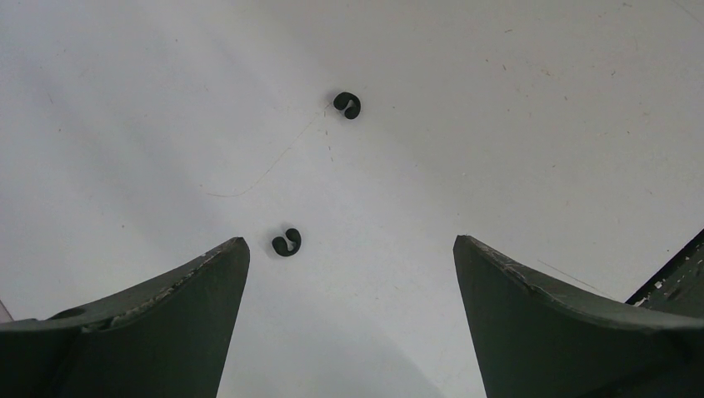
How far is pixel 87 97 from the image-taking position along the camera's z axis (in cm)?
38.2

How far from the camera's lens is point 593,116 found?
32.3 cm

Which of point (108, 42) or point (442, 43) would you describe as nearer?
point (442, 43)

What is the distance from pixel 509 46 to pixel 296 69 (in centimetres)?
20.8

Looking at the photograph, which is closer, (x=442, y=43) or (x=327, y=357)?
(x=327, y=357)

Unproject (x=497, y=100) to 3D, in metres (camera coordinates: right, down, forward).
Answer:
(0.136, -0.092, 0.334)

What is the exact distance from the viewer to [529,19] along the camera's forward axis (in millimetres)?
340

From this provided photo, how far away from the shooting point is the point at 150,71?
0.378 metres

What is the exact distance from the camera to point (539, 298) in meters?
0.083

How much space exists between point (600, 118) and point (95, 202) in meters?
0.496

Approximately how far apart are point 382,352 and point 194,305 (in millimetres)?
250

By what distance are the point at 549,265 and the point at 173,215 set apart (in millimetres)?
354

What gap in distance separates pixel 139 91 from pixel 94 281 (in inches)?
7.84

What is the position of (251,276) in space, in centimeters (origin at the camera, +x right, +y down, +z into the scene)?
(-9.5, 7.3, 33.7)

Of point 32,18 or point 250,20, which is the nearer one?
point 250,20

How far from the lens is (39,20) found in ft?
1.324

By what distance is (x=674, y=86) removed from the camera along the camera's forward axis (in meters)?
0.318

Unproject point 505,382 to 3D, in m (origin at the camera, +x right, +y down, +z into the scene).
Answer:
(0.043, 0.051, 0.099)

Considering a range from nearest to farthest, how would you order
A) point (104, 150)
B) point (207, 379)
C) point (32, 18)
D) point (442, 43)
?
1. point (207, 379)
2. point (442, 43)
3. point (104, 150)
4. point (32, 18)

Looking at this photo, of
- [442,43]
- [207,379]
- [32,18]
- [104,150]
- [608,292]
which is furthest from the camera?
[32,18]

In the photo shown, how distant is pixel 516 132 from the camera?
1.077 feet

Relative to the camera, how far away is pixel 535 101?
0.330m

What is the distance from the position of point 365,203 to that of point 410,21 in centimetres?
18.7
